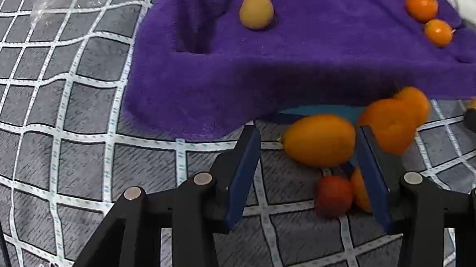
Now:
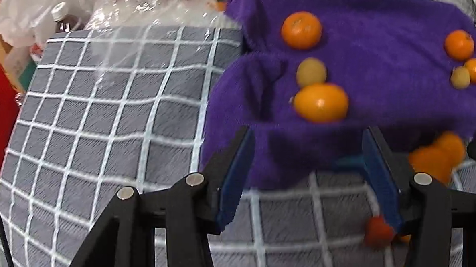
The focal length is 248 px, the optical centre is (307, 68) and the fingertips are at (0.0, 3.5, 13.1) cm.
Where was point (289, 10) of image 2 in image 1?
out of view
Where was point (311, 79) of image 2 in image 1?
[255, 14]
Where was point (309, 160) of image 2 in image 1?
[248, 106]
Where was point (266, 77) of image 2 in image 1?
[206, 11]
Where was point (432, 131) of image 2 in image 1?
[392, 84]
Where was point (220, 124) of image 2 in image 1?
[147, 55]
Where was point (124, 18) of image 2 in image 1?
out of view
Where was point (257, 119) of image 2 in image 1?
[190, 51]
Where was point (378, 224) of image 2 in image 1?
[330, 186]
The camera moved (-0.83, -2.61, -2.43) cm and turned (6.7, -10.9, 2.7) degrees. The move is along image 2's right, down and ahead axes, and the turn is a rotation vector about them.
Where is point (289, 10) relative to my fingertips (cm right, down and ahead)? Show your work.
Same point in image 1: out of view, so can't triangulate
Depth ≈ 29.8 cm
Right of the camera = (x - centre x) * depth / focal length = (289 - 307) * 29.8 / 248 = -2.2 cm
Down from the camera = (y - centre y) * depth / focal length = (10 - 68) * 29.8 / 248 = -7.0 cm
Offset = (right, down, depth) - fingertips = (-2.2, -7.0, 29.8) - (0.0, 3.5, 13.1) = (-2.2, -10.5, 16.7) cm
Between the fingers? no
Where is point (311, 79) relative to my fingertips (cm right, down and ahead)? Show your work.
Same point in image 1: (255, 14)
Lens distortion: small
With the camera's turn undone = (255, 14) rotated by (-6.7, 10.9, -2.7) degrees = (302, 46)
Parallax in y = 46 - 79 = -33 px
Pixels from centre = 46 - 68 = -22 px
Depth = (focal length * move down - pixels from centre * move ahead) / parallax = (248 * (-2.61) - (-22) * (-2.43)) / (-33) = (-647.28 - 53.46) / (-33) = -700.74 / (-33) = 21.2 cm
Right of the camera = (x - centre x) * depth / focal length = (311 - 307) * 21.2 / 248 = 0.3 cm
Down from the camera = (y - centre y) * depth / focal length = (79 - 68) * 21.2 / 248 = 0.9 cm
Offset = (right, down, depth) - fingertips = (0.3, 0.9, 21.2) - (0.0, 3.5, 13.1) = (0.3, -2.6, 8.1) cm
Between the fingers? no
